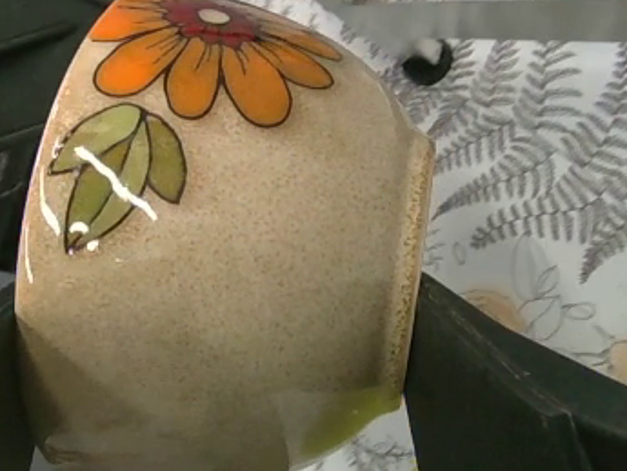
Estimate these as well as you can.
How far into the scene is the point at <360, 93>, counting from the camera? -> 13.6 centimetres.
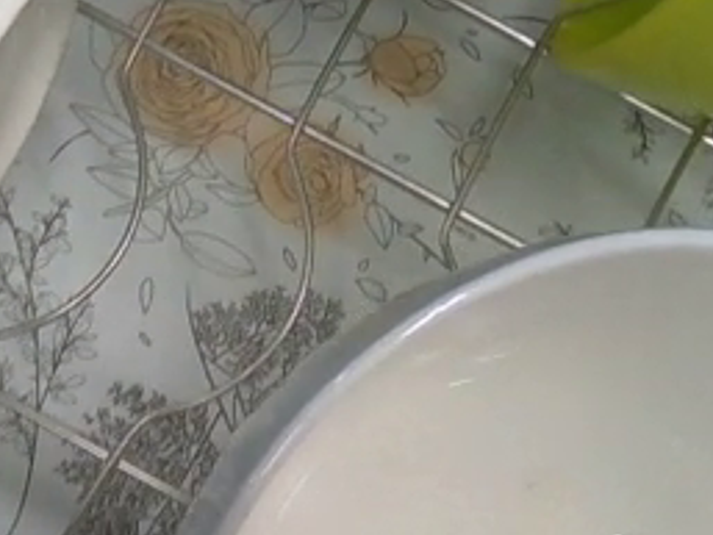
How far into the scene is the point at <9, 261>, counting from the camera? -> 26.9 centimetres.
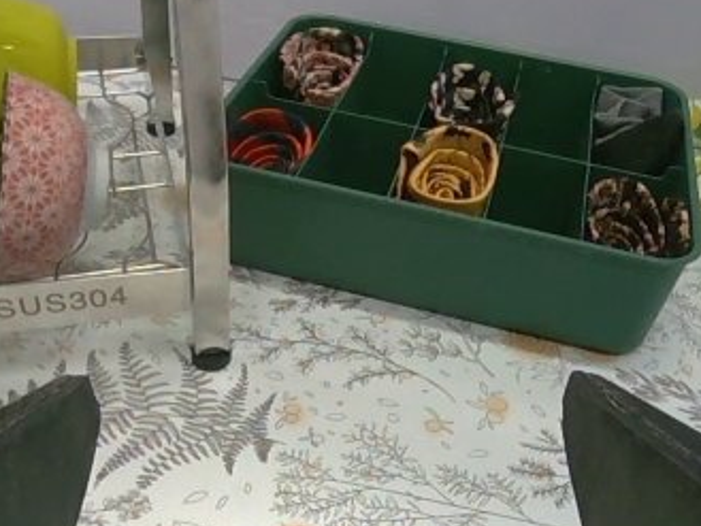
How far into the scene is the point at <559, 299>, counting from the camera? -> 49.7 centimetres.
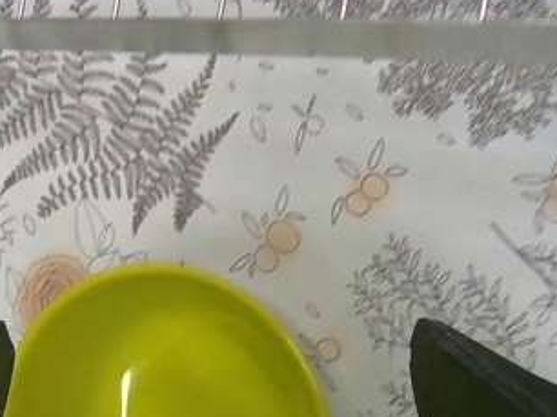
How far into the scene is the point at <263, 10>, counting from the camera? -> 27.1 centimetres.
